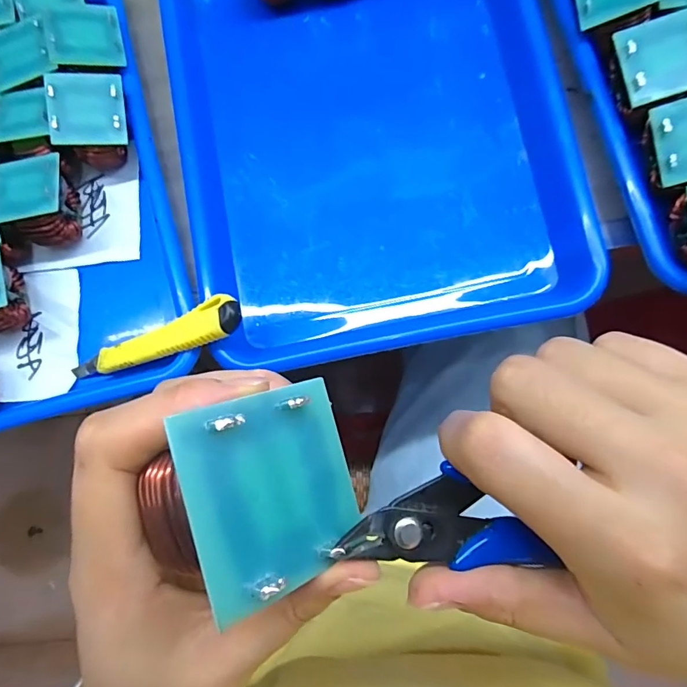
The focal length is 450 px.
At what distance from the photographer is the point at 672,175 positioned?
0.896ft

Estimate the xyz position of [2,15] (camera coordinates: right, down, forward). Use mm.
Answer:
(-243, -231, 319)

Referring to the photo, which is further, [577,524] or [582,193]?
[582,193]

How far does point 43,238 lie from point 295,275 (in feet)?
0.579

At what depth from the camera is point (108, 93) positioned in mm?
299

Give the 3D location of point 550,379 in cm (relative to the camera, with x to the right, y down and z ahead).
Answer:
(5.3, 1.0, 11.9)

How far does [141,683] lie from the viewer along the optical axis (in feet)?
0.357

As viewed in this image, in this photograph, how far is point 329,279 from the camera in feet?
1.034

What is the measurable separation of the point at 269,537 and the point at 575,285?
0.252 m

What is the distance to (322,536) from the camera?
10.9 cm

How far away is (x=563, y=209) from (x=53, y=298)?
14.10 inches

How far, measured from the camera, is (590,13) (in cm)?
29.7

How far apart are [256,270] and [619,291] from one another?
63.2 cm

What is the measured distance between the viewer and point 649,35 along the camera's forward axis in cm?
28.2

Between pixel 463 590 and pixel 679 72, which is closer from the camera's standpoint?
pixel 463 590

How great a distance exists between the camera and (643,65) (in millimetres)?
278

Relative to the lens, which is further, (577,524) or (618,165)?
(618,165)

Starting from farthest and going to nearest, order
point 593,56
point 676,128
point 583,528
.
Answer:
point 593,56, point 676,128, point 583,528

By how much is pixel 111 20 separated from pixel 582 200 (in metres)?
0.336

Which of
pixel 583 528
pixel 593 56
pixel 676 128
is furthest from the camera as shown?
pixel 593 56

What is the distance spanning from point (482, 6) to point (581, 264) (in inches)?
8.22

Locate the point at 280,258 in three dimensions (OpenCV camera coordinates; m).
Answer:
(-0.046, -0.059, 0.320)

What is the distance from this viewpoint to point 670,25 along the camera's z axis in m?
0.283
